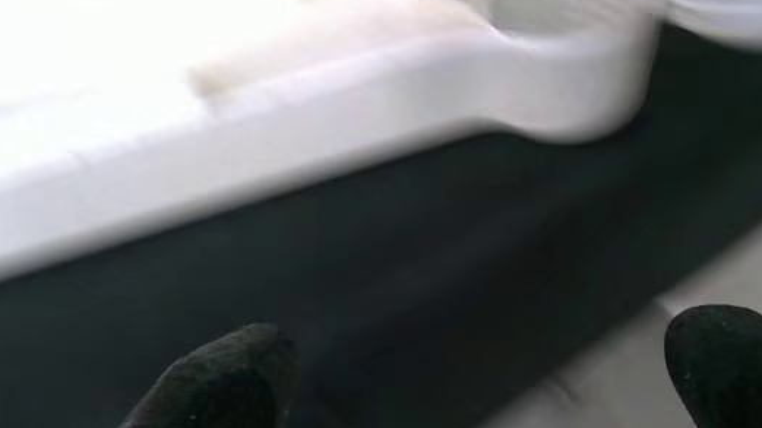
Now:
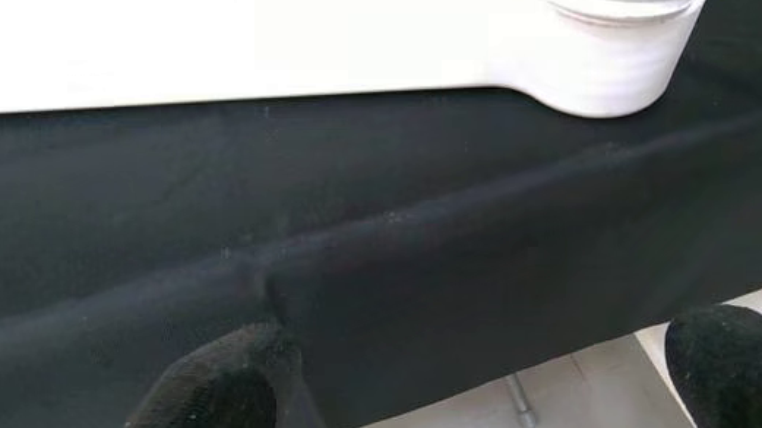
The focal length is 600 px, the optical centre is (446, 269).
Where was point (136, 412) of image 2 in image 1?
on the gripper
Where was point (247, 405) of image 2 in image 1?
on the gripper
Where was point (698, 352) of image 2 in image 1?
on the gripper
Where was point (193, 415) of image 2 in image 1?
on the gripper
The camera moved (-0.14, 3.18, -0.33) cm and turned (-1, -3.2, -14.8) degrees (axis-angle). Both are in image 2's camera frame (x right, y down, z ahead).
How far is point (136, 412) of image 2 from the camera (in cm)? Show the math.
Match in image 1: it moves with the camera, so can't triangulate
Depth by eye ≈ 7.0 cm
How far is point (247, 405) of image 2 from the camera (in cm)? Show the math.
Match in image 1: it moves with the camera, so can't triangulate
Depth by eye ≈ 7.8 cm
